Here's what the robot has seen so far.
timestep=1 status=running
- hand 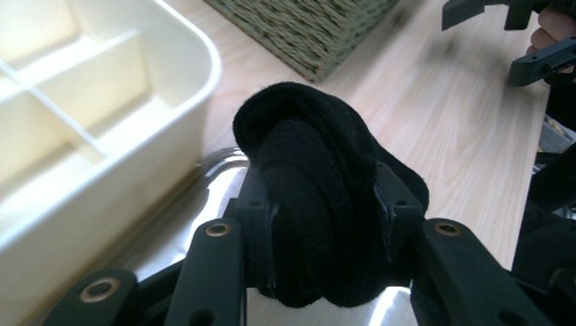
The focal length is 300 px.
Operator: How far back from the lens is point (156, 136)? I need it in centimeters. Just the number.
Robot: 10.7
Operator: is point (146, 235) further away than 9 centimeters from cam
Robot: yes
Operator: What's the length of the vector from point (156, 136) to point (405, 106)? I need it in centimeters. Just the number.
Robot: 21.9
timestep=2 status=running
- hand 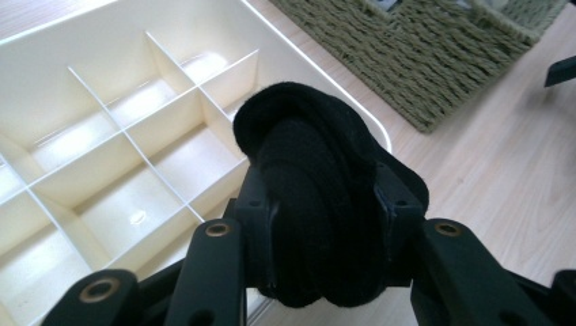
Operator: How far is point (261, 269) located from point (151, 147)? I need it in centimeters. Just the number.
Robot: 17.7
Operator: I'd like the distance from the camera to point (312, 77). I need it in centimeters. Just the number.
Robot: 20.2
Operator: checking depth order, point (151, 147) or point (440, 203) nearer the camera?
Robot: point (151, 147)
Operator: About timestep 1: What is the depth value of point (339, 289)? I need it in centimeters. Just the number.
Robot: 7.3
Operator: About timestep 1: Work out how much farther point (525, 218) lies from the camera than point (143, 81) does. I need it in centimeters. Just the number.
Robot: 13.5
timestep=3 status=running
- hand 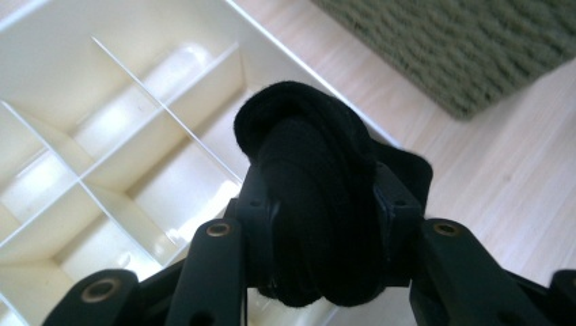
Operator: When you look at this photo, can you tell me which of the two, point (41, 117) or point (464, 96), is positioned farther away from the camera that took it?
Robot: point (464, 96)
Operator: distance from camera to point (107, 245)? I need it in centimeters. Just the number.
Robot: 18.7
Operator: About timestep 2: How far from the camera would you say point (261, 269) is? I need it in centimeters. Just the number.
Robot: 7.4
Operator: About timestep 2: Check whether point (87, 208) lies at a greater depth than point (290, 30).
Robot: no
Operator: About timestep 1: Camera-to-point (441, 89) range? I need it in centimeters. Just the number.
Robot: 28.5
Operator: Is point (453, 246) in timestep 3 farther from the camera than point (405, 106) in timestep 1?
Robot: no
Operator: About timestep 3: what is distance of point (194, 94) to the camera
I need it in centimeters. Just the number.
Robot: 17.5
